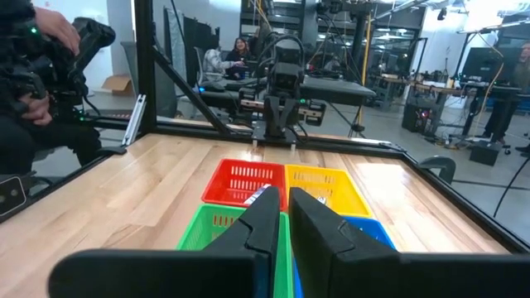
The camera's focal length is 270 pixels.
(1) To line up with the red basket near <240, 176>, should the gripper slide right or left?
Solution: Left.
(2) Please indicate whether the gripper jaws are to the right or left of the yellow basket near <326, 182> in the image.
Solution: Left.
